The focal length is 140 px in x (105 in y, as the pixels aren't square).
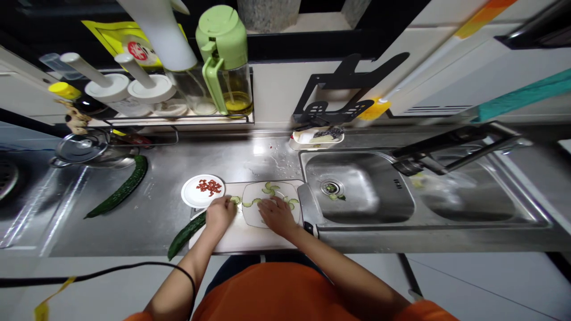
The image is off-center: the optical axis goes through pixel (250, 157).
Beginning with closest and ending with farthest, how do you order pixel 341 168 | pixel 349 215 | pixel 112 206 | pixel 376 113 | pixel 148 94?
pixel 148 94, pixel 376 113, pixel 112 206, pixel 349 215, pixel 341 168

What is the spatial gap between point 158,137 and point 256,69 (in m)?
0.55

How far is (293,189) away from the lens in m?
0.48

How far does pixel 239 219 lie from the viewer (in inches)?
17.69

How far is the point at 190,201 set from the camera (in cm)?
48.1

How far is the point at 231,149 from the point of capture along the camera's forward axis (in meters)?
0.59

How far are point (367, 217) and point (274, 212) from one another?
20.96 inches

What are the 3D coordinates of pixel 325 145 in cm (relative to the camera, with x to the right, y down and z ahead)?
(28.0, -5.9, 53.2)

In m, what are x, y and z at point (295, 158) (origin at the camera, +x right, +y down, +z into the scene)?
(0.175, 0.007, 0.553)

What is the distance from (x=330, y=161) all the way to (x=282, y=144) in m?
0.32

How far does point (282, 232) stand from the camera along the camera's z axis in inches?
14.15

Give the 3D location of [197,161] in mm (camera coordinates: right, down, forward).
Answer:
(-216, 22, 572)

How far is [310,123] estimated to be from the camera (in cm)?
41.4

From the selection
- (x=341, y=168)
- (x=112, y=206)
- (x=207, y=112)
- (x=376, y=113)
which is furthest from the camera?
(x=341, y=168)

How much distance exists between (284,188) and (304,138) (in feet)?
0.84

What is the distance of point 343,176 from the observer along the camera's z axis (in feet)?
2.32

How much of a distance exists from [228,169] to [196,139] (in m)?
0.23

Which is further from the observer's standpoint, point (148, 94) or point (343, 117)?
point (343, 117)

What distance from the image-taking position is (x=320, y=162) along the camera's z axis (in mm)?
724

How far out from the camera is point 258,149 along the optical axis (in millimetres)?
576

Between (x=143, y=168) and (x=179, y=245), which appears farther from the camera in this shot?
(x=143, y=168)

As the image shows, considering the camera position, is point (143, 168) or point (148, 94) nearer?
point (148, 94)

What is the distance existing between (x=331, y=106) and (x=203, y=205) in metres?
0.59
